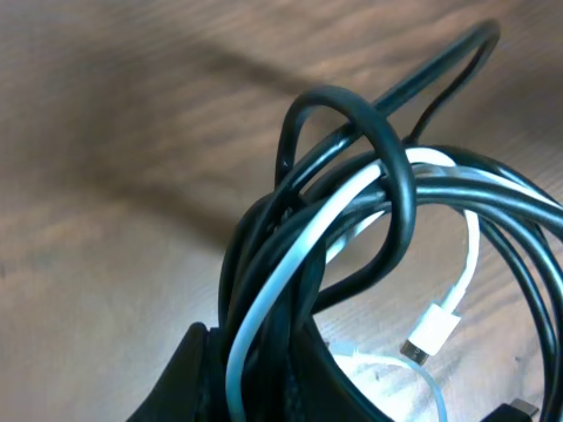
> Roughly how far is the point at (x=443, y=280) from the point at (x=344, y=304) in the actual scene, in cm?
The point at (x=443, y=280) and the point at (x=344, y=304) sit about 7.0cm from each other.
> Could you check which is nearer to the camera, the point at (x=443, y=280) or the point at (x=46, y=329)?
Of the point at (x=443, y=280) and the point at (x=46, y=329), the one in front from the camera's view is the point at (x=46, y=329).
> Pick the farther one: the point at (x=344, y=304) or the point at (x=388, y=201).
For the point at (x=344, y=304) versus the point at (x=388, y=201), the deeper object is the point at (x=344, y=304).
